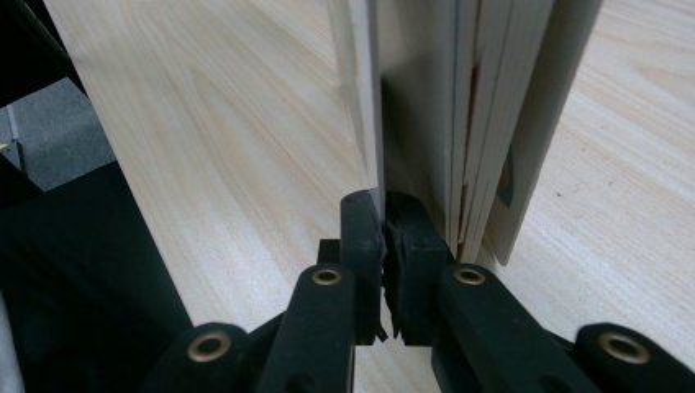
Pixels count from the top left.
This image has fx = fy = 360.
Question: For my depth test, please say which of pixel x=461, y=271 and pixel x=643, y=203 is the farther object.
Answer: pixel x=643, y=203

Question: Compare the depth of pixel x=517, y=259 and pixel x=376, y=262; which is closer to the camera?
Answer: pixel x=376, y=262

Question: Which of pixel x=27, y=154 and pixel x=541, y=272 is at the greater distance from the camera?
Answer: pixel x=27, y=154

Question: How far does pixel x=541, y=272 sit from pixel x=376, y=262 (cm)? Leave out the unit.
Answer: 9.3

Question: Please determine how far apart pixel x=461, y=271 and pixel x=253, y=310 are. I need it in cm. Leave out the unit.
Answer: 10.4

Question: depth from camera for pixel x=253, y=310
I need it in cm. Leave out the unit.
Answer: 14.9

Question: Compute the norm of the vector from pixel x=517, y=259 to pixel x=643, y=203. I need it in cm. Leave out the unit.
Answer: 5.7

